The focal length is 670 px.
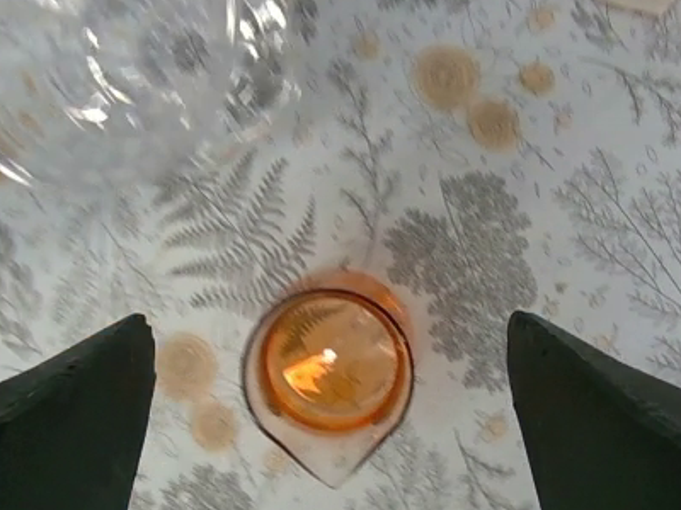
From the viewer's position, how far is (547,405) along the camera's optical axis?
12.3 cm

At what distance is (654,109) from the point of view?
0.40 m

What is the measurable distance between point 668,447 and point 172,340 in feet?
1.18

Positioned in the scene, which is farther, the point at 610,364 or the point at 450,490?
the point at 450,490

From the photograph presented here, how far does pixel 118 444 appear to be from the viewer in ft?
0.40

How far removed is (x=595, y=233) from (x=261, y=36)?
237mm

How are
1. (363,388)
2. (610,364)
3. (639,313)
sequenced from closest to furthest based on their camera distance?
(610,364)
(363,388)
(639,313)

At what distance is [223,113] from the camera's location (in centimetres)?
41.0

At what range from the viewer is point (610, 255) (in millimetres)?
400

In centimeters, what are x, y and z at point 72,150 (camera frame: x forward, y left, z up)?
(41.0, 16.6, 6.5)

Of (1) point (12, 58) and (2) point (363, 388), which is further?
(1) point (12, 58)

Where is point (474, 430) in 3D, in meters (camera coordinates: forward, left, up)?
(0.400, -0.080, -0.105)

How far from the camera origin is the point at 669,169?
0.40 m

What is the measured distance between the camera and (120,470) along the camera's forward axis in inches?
4.88

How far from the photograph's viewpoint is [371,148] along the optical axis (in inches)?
16.02

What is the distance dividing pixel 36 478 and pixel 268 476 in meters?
0.33

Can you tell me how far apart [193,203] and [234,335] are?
0.09 m

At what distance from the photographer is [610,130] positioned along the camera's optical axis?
0.40 meters

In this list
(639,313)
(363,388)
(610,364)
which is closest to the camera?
(610,364)

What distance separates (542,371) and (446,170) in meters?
0.29

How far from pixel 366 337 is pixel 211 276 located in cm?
14.5

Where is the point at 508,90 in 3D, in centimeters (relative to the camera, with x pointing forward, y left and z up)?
(40.5, -10.2, 10.0)

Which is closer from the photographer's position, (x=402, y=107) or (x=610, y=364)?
(x=610, y=364)
